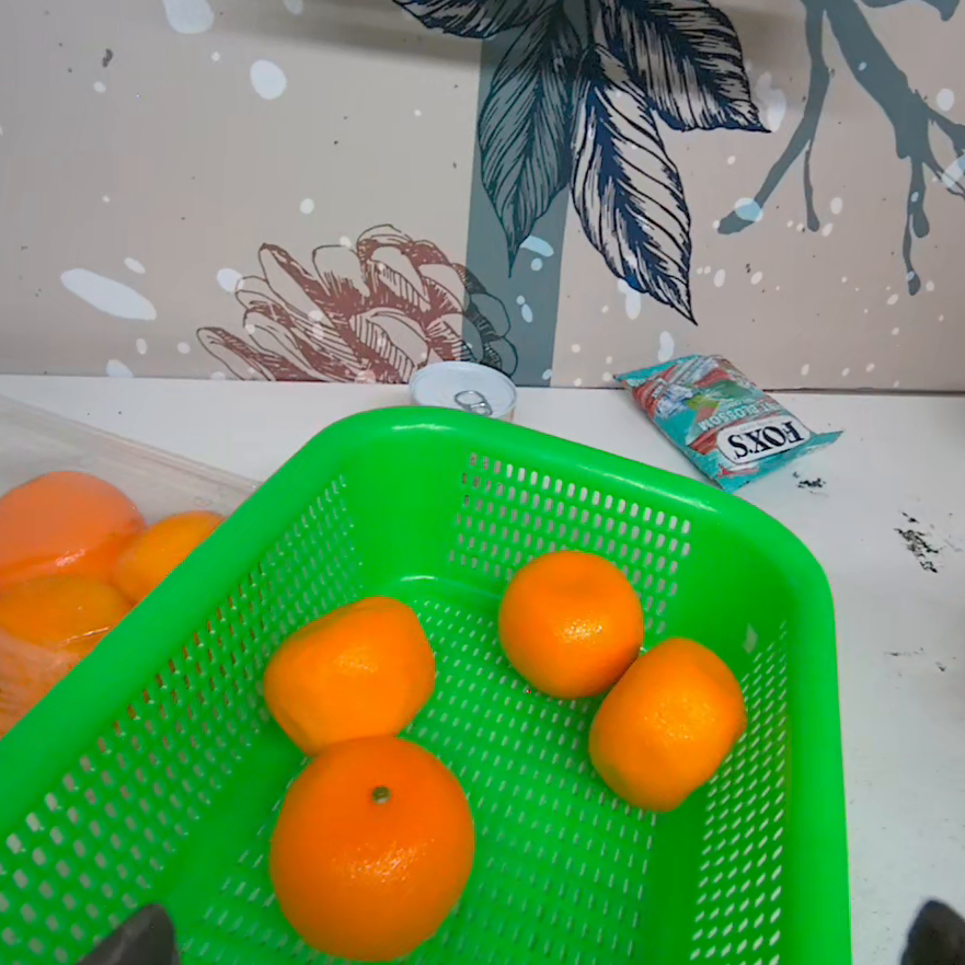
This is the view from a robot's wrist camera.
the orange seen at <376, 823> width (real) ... 7.2 cm
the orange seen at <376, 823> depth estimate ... 26.7 cm
